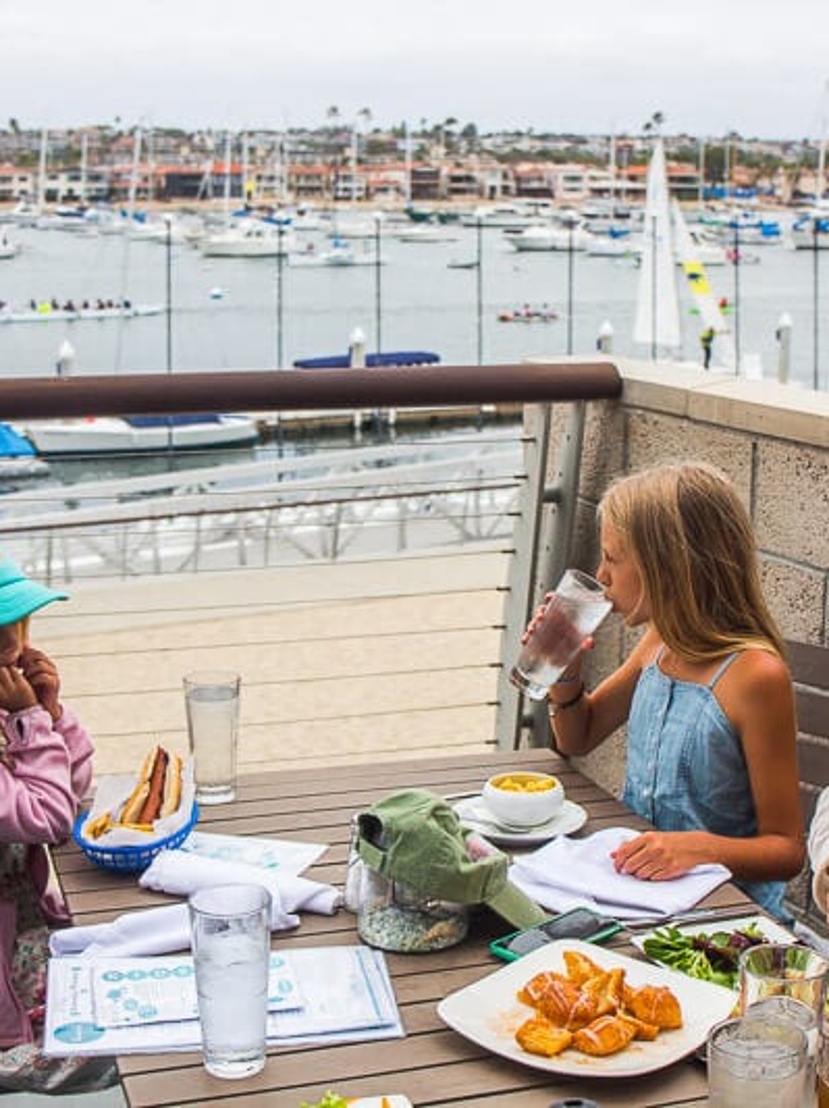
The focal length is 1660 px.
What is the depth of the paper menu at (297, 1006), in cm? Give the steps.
Edges: (47, 1008), (395, 995)
True size ≈ 38.1 cm
Size in the image = √((395 - 47)² + (1008 - 995)²) = 348 px
Depth = focal length × true size / size in the image = 1660 × 38.1 / 348 = 181.7 cm
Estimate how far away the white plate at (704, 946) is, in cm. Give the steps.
Edges: (639, 952), (795, 939)
True size ≈ 19.1 cm
Size in the image = √((795 - 639)² + (952 - 939)²) = 157 px
Depth = focal length × true size / size in the image = 1660 × 19.1 / 157 = 201.9 cm
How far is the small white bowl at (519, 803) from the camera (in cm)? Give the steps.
Edges: (483, 800), (565, 800)
True size ≈ 11.9 cm
Size in the image = 565 - 483 = 82 px
Depth = focal length × true size / size in the image = 1660 × 11.9 / 82 = 240.9 cm
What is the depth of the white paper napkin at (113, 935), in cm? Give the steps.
Edges: (51, 951), (190, 925)
True size ≈ 17.1 cm
Size in the image = √((190 - 51)² + (951 - 925)²) = 141 px
Depth = focal length × true size / size in the image = 1660 × 17.1 / 141 = 201.3 cm
